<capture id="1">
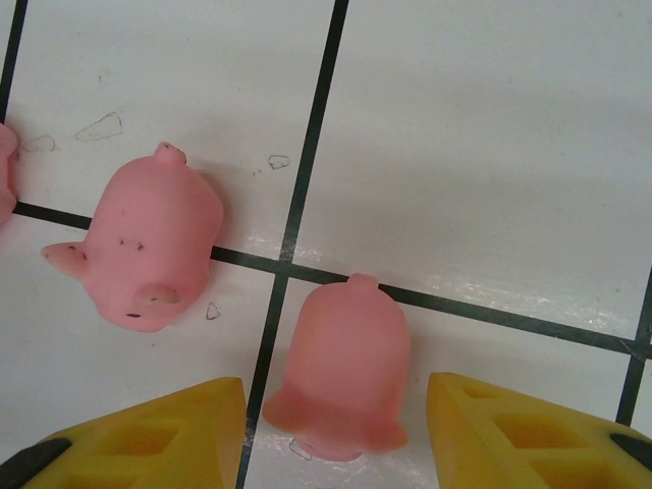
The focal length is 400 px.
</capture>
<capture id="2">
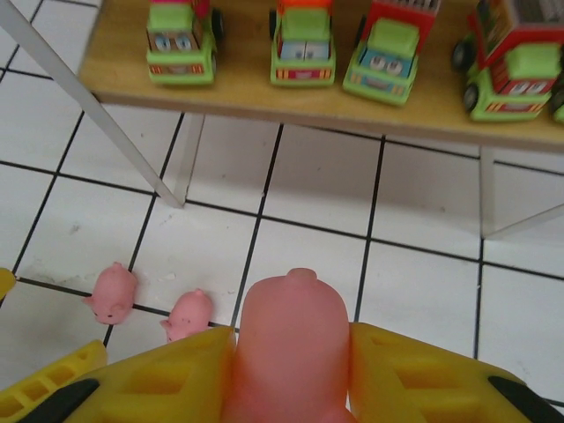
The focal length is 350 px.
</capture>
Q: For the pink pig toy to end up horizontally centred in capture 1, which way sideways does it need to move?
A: right
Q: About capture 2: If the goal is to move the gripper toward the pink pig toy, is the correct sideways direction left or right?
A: left
